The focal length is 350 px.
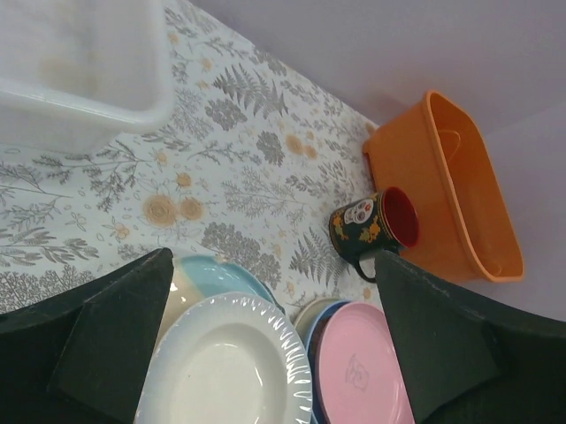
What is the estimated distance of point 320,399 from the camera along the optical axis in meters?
0.41

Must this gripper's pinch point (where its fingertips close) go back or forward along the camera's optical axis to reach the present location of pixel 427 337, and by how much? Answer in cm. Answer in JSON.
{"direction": "back", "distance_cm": 5.0}

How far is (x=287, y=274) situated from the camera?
50.5cm

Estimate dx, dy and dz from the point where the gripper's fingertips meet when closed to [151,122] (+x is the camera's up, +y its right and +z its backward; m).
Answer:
(0.094, -0.101, -0.134)

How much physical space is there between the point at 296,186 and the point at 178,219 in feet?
0.75

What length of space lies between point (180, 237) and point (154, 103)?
0.17 metres

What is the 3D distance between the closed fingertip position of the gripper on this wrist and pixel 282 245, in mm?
368

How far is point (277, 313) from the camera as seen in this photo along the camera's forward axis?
0.35m

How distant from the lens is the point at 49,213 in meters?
0.33

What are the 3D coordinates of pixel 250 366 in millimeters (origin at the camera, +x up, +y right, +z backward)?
(-154, -26, -353)

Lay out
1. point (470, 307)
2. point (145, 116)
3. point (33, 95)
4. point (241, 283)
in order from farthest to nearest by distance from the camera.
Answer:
point (241, 283) → point (145, 116) → point (33, 95) → point (470, 307)

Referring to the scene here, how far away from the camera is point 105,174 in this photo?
376 millimetres

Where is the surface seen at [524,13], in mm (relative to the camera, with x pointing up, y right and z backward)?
(343, 423, -584)

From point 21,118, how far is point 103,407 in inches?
9.92

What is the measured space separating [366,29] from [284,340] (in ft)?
1.82

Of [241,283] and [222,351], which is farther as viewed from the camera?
[241,283]

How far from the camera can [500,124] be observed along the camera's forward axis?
85.7 centimetres

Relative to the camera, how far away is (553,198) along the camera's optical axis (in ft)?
2.46

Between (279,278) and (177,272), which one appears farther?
(279,278)

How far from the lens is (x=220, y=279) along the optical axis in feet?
1.18

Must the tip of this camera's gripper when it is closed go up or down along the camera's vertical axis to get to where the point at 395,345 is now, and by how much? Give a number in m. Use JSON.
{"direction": "down", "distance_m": 0.030}

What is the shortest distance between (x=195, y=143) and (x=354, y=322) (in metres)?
0.34

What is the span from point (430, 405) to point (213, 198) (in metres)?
0.39

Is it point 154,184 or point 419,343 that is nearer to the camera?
point 419,343

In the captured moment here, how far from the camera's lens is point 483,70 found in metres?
0.70

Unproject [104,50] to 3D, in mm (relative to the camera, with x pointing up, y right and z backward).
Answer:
(196, -204, -408)

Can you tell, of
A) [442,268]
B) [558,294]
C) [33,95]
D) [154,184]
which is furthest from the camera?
[558,294]
